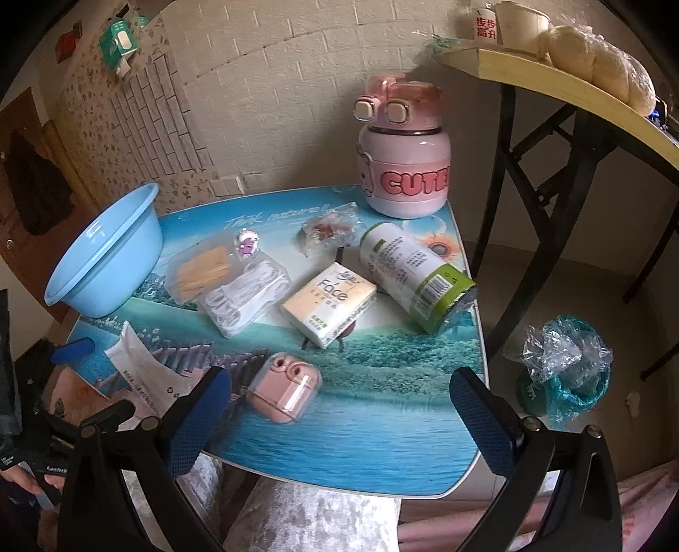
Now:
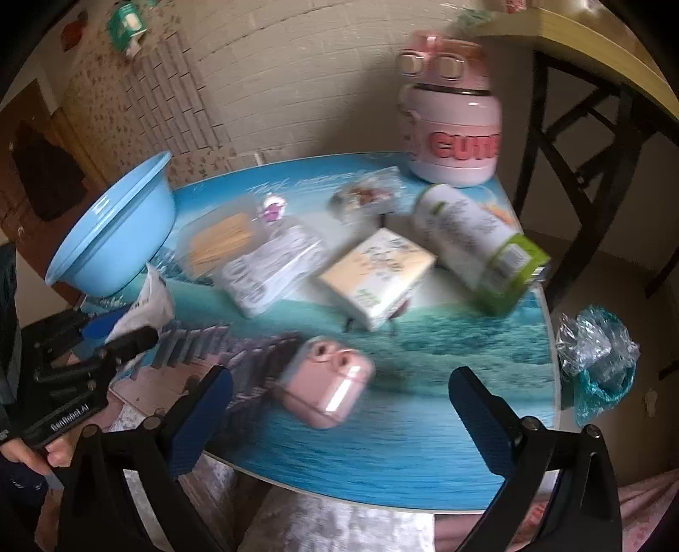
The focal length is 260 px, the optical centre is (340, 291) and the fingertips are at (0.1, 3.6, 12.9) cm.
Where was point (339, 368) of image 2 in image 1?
[293, 377]
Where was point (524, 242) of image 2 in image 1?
[449, 271]
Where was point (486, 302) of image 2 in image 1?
[419, 323]
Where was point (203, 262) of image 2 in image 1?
[188, 289]
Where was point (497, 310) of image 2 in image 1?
[427, 330]
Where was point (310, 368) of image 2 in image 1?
[272, 376]
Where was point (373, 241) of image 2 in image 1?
[326, 274]
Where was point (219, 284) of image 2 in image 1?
[202, 309]
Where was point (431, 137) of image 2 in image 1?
[383, 177]
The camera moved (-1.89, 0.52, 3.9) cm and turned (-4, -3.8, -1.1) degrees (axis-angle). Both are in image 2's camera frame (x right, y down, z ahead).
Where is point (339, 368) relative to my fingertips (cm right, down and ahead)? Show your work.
Match in image 1: (293, 377)
Lens distortion: too large to triangulate
Estimated depth ~ 11.8 cm
Right of the camera = (x - centre x) * depth / focal length = (339 - 340) * 11.8 / 260 = 0.0 cm
Down from the camera = (y - centre y) * depth / focal length = (368 - 291) * 11.8 / 260 = 3.5 cm
From the fingertips = (right, down, depth) - fingertips = (0.0, 3.5, 11.8) - (0.1, 3.6, 12.9) = (-0.1, -0.1, -1.1) cm
Between the fingers? yes
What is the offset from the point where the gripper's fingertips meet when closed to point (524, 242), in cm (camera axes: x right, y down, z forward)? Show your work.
Match in image 1: (449, 271)
Lens distortion: too large to triangulate
Estimated depth ~ 11.8 cm
Right of the camera ~ 10.4 cm
Down from the camera ~ -2.8 cm
From the fingertips = (right, down, depth) - fingertips = (10.4, -2.8, 11.8) - (0.1, 3.6, 12.9) = (10.3, -6.4, -1.1) cm
Between the fingers? no
